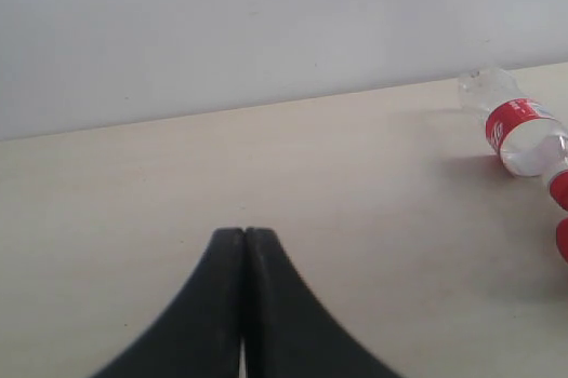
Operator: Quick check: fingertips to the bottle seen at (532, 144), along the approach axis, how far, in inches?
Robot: 13.4 in
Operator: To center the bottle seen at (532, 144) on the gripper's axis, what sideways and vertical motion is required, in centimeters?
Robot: 25.5 cm right; 11.0 cm down
